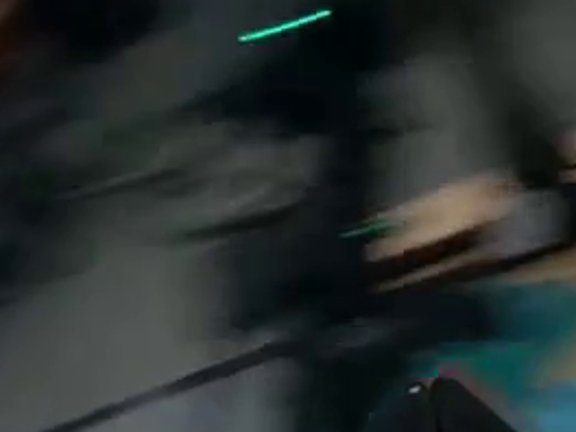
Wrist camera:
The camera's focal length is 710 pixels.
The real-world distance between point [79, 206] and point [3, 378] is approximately 1.18 metres.
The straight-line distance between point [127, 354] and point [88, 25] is 2.50 metres.
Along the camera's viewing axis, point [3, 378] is 3.30 metres out.
